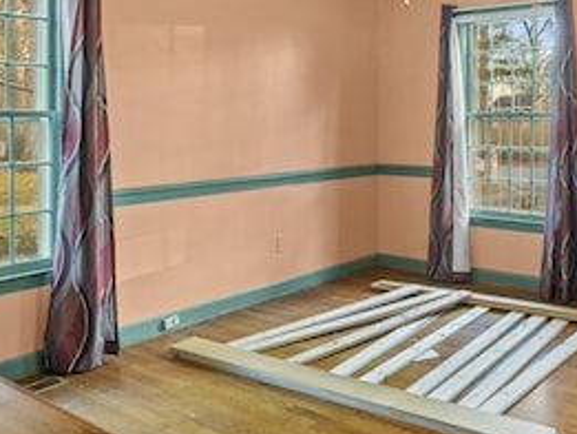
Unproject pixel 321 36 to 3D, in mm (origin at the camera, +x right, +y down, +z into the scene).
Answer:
(268, -1451, 5091)

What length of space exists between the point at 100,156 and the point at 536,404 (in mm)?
2566

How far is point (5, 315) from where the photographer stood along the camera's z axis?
12.4 feet

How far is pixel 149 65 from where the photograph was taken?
13.4ft

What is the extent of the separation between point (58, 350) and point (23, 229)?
2.24 ft

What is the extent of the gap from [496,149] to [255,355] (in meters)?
2.59

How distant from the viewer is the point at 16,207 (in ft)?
12.7

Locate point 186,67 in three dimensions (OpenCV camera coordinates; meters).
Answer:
(-0.63, -0.97, 4.26)

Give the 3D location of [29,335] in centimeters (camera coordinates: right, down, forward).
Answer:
(-130, 58, 388)

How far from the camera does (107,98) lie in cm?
390

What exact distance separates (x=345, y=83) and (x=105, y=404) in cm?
305

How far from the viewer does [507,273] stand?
195 inches

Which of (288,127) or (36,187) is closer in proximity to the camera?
(36,187)

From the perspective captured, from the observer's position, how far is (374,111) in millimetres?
5665

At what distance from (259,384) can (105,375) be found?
836 millimetres

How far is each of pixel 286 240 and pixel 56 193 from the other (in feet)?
5.69

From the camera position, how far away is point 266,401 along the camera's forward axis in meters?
3.27

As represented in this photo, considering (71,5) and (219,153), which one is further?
(219,153)

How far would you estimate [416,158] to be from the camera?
5460 mm

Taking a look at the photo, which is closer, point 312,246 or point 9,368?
point 9,368

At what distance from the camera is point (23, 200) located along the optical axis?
390cm
